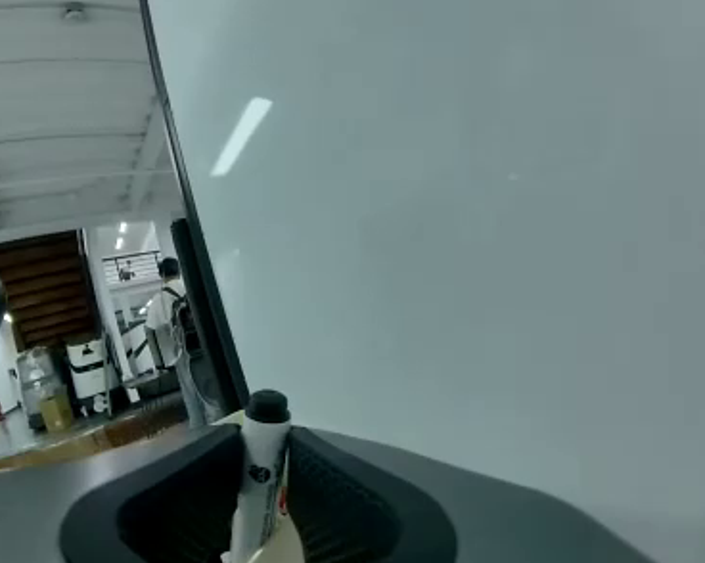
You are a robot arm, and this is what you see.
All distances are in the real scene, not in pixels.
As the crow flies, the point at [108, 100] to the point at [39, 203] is 5.1 ft.
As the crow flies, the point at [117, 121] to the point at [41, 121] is 2.0 ft.
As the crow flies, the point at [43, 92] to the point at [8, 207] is 5.2 ft.
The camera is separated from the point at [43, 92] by 3.2 ft.
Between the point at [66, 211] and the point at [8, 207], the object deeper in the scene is the point at [66, 211].
